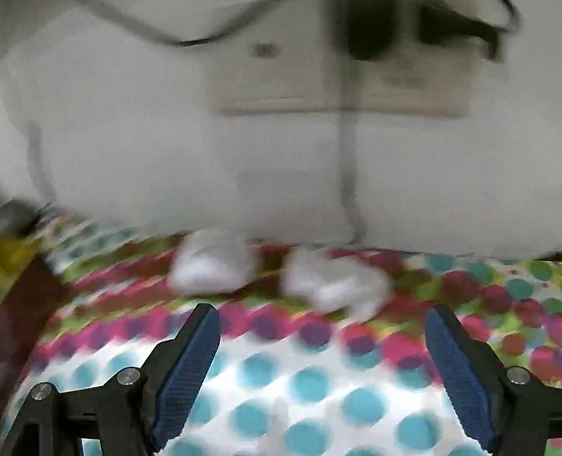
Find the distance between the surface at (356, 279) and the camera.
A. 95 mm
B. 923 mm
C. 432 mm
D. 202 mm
D. 202 mm
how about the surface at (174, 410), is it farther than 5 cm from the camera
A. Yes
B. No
A. Yes
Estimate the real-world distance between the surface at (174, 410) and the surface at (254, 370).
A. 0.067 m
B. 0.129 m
B. 0.129 m
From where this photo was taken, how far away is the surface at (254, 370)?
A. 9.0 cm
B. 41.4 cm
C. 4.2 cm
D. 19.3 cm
D. 19.3 cm
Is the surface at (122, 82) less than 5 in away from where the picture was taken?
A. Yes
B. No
B. No
